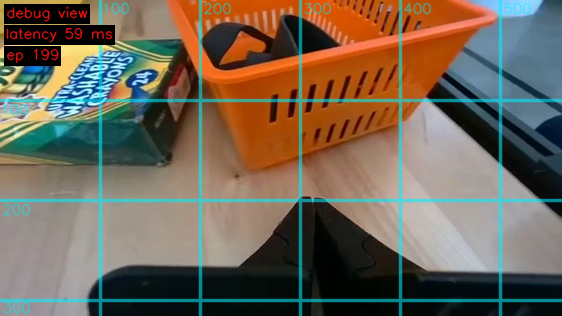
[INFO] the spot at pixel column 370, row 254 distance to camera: 0.064 m
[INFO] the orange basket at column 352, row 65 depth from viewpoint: 0.125 m
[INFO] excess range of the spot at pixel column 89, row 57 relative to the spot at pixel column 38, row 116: 0.029 m
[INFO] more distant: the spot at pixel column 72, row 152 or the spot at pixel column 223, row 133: the spot at pixel column 223, row 133
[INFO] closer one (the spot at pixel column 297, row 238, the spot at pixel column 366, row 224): the spot at pixel column 297, row 238
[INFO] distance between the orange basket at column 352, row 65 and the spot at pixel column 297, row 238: 0.085 m
